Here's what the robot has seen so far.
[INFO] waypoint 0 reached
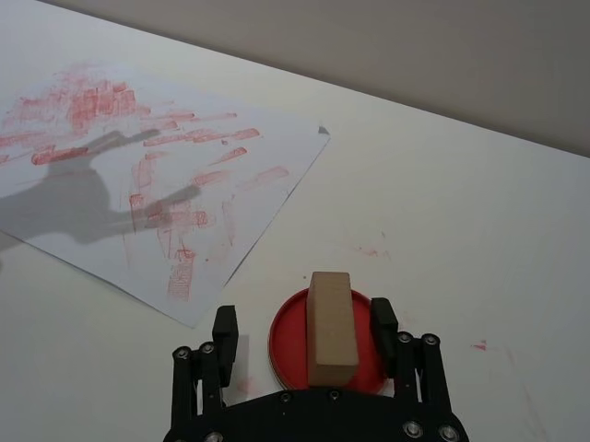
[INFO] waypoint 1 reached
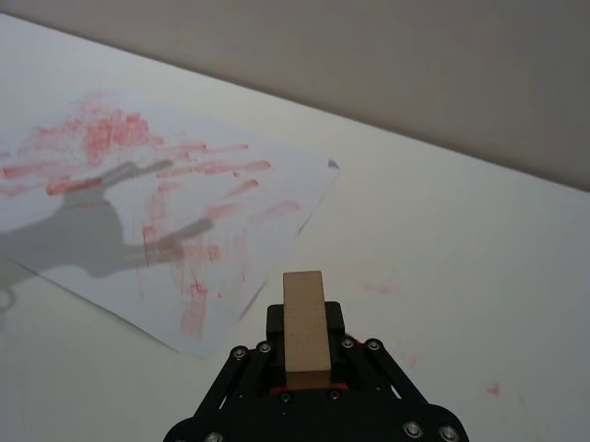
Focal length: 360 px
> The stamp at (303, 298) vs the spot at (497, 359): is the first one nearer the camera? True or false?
true
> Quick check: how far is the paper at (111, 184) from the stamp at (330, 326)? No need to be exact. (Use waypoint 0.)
around 21 cm
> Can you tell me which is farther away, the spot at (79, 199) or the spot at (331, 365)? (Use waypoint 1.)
the spot at (79, 199)
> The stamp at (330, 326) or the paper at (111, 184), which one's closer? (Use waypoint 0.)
the stamp
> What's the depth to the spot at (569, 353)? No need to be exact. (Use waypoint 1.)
around 22 cm
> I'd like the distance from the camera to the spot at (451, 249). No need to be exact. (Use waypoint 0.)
around 25 cm
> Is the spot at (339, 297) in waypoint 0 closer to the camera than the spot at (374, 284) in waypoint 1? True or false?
true
